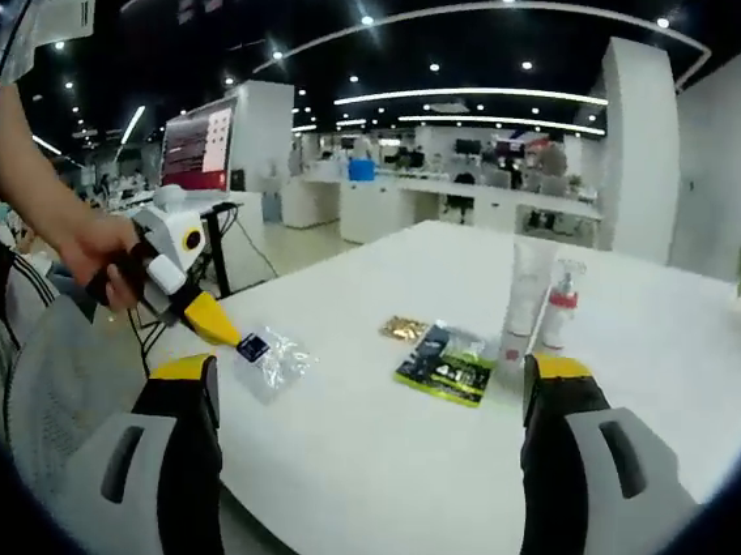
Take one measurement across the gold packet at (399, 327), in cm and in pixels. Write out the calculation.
Actual size ≈ 6.5 cm
Endpoints: (384, 323), (421, 334)
Size in pixels = √((421 − 384)² + (334 − 323)²) = 39 px
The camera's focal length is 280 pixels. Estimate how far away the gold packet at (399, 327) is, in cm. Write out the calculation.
Depth = focal length × actual size ÷ size in pixels = 280 × 6.5 ÷ 39 = 46.7 cm
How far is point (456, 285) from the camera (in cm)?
59.9
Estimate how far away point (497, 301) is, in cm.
52.1
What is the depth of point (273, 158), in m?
4.492
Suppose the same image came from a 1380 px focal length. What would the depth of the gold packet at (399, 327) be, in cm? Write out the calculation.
Depth = focal length × actual size ÷ size in pixels = 1380 × 6.5 ÷ 39 = 230.0 cm
